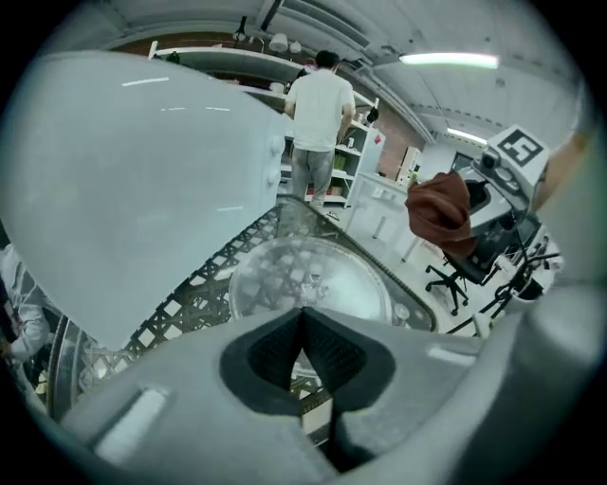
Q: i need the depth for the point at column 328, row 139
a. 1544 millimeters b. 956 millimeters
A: b
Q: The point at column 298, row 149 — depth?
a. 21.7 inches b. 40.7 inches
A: b
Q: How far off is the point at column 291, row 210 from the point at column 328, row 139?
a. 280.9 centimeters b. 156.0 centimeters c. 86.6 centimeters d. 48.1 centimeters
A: c
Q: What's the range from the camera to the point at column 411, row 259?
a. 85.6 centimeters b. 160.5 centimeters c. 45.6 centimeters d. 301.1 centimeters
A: b
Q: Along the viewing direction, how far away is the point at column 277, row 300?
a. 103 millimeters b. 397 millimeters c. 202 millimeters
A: c
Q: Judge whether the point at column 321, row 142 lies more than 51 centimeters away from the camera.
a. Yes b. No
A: a
